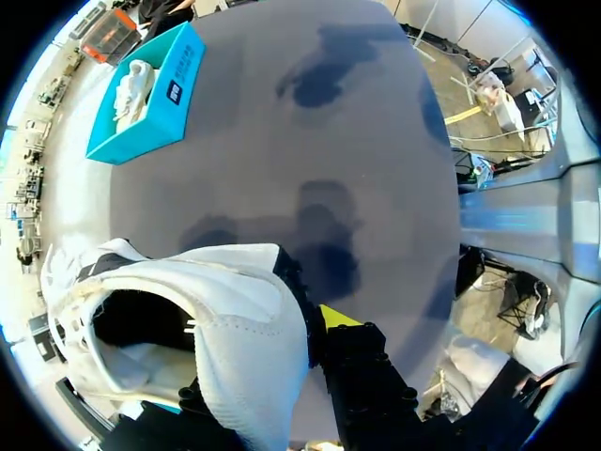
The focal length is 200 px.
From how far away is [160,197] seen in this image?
1.297 feet

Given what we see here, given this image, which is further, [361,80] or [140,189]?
[140,189]

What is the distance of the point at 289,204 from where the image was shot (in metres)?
0.38

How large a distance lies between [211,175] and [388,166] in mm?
368

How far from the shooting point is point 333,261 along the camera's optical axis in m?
0.38

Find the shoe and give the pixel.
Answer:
(236, 320)

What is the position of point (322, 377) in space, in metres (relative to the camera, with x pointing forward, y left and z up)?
(0.389, -0.058, -0.361)

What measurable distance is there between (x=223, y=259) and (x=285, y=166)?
0.993 ft

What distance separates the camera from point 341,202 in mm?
370

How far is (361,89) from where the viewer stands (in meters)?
0.35

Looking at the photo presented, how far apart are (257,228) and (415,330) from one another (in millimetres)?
431

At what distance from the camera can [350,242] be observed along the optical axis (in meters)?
0.37

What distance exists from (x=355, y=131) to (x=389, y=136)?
0.07m

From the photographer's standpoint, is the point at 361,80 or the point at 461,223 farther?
the point at 461,223

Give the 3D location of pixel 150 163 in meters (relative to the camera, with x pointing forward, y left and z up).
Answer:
(0.395, 0.391, 0.177)

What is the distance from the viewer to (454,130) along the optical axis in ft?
3.41

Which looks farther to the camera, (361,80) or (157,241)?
(157,241)

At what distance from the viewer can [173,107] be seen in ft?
1.05
